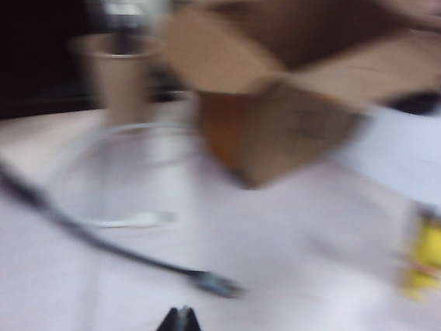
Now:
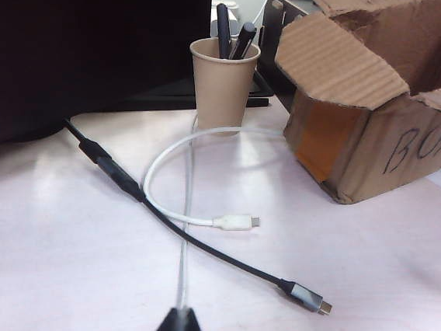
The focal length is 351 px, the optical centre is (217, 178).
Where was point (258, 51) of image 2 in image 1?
[161, 43]
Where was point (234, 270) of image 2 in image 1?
[146, 268]
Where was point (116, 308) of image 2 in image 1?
[16, 326]
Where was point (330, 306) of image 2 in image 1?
[240, 289]
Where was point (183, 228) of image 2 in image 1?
[92, 233]
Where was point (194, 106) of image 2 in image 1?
[104, 105]
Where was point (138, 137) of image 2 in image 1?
[42, 142]
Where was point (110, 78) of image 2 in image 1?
out of view
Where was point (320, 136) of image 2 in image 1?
[224, 126]
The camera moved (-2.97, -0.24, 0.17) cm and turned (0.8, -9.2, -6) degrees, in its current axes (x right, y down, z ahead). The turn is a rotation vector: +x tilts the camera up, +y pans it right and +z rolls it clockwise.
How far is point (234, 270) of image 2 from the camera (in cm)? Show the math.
Same point in image 1: (146, 268)
Lens distortion: small
Without the rotation = (146, 268) rotated by (-0.8, 9.2, 6) degrees = (194, 266)
Shift in x = 194 - 234 = -40 px
Pixels from centre = 194 - 217 = -23 px
Depth = (focal length * move right - pixels from centre * move ahead) / shift = (351 * (-2.97) - (-23) * 0.17) / (-40) = (-1042.47 - (-3.91)) / (-40) = -1038.56 / (-40) = 26.0 cm
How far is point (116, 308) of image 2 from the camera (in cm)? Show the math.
Same point in image 1: (16, 326)
Lens distortion: small
Without the rotation = (16, 326) rotated by (-0.8, 9.2, 6) degrees = (71, 303)
Shift in x = 71 - 116 = -45 px
Pixels from centre = 71 - 217 = -146 px
Depth = (focal length * move right - pixels from centre * move ahead) / shift = (351 * (-2.97) - (-146) * 0.17) / (-45) = (-1042.47 - (-24.82)) / (-45) = -1017.65 / (-45) = 22.6 cm
